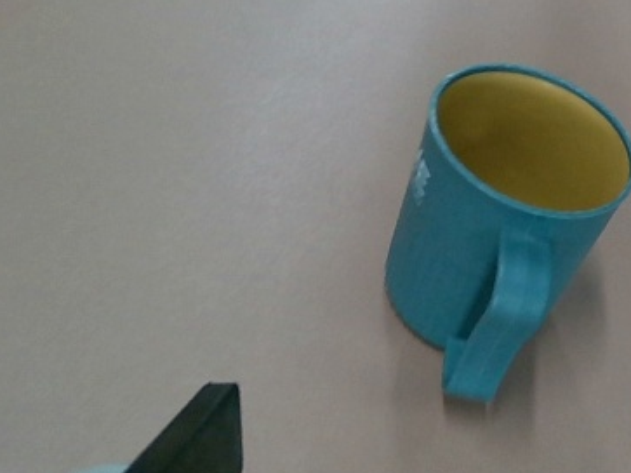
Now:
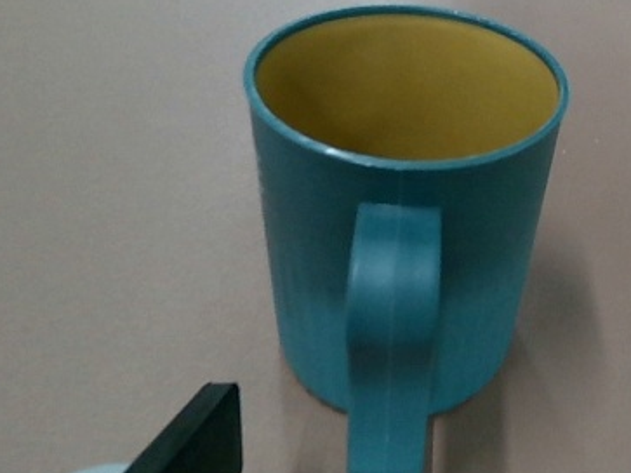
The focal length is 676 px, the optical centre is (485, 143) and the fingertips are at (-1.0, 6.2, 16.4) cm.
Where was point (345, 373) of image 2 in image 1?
[455, 323]
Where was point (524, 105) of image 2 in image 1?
[605, 169]
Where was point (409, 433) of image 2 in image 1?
[497, 371]
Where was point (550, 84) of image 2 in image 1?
[625, 158]
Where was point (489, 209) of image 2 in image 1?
[574, 242]
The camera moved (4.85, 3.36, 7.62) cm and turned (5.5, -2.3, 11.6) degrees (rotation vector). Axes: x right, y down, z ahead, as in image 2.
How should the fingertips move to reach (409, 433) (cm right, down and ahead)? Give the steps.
Same point in image 1: (497, 371)
Lens distortion: small
Without the rotation = (497, 371) rotated by (-5.5, 2.3, -11.6) degrees = (579, 436)
Parallax in x = 579 - 409 = 170 px
Pixels from centre = 579 - 485 = 94 px
Depth = (focal length · move right - pixels from centre · move ahead) / parallax = (676 · 4.85 - 94 · 7.62) / 170 = (3278.6 - 716.28) / 170 = 2562.32 / 170 = 15.1 cm
Right of the camera = (x - centre x) · depth / focal length = (409 - 485) · 15.1 / 676 = -1.7 cm
Down from the camera = (y - centre y) · depth / focal length = (433 - 143) · 15.1 / 676 = 6.5 cm
Offset = (right, down, depth) - fingertips = (-1.7, 6.5, 15.1) - (-1.0, 6.2, 16.4) = (-0.7, 0.3, -1.3) cm
Would closing now pinch that exact spot? yes
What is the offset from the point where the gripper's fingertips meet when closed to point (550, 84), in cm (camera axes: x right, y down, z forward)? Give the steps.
Same point in image 1: (625, 158)
Lens distortion: small
Without the rotation = (625, 158) rotated by (-5.5, 2.3, -11.6) degrees = (661, 192)
Parallax in x = 661 - 550 = 111 px
Pixels from centre = 661 - 485 = 176 px
Depth = (focal length · move right - pixels from centre · move ahead) / parallax = (676 · 4.85 - 176 · 7.62) / 111 = (3278.6 - 1341.12) / 111 = 1937.48 / 111 = 17.5 cm
Right of the camera = (x - centre x) · depth / focal length = (550 - 485) · 17.5 / 676 = 1.7 cm
Down from the camera = (y - centre y) · depth / focal length = (84 - 143) · 17.5 / 676 = -1.5 cm
Offset = (right, down, depth) - fingertips = (1.7, -1.5, 17.5) - (-1.0, 6.2, 16.4) = (2.7, -7.7, 1.1) cm
Would closing now pinch that exact spot? no
